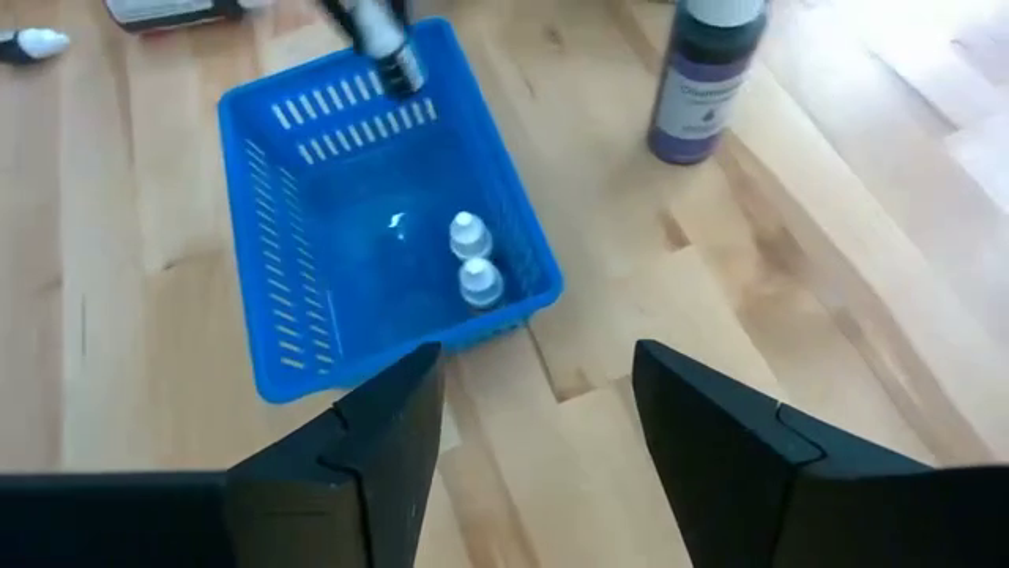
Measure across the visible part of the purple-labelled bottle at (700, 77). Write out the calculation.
Physical size: about 3.0 cm
Endpoints: (664, 69), (737, 86)
Size in the image = sqrt((737 - 664)^2 + (86 - 69)^2) = 75 px
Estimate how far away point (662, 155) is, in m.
0.256
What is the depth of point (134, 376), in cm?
24.8
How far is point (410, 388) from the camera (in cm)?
8.1
